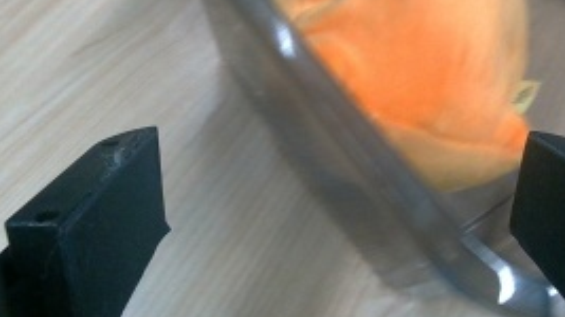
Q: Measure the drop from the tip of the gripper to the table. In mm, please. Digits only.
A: 130
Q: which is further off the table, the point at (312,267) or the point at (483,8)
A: point at (483,8)
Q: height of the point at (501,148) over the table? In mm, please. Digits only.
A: 81
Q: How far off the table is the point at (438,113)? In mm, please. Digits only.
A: 93
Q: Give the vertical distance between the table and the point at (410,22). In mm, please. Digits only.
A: 105
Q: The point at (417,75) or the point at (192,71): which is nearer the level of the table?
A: point at (192,71)
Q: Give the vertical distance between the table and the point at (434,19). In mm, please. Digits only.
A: 108
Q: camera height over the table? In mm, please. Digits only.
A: 236
